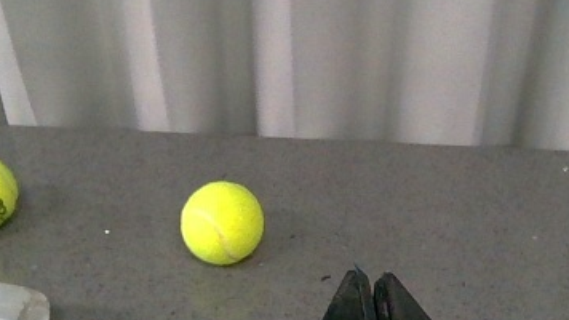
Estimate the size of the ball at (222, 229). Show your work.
Physical size: about 6.7 cm
Edges: (222, 181), (222, 264)
Size in pixels = 264 - 181 = 83 px
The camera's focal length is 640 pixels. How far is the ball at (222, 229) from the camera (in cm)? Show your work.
Depth = focal length * physical size / size in pixels = 640 * 6.7 / 83 = 51.7 cm
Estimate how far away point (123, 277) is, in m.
0.52
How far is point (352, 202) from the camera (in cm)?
61.7
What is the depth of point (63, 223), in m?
0.58
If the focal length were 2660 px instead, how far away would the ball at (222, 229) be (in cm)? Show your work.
Depth = focal length * physical size / size in pixels = 2660 * 6.7 / 83 = 214.7 cm
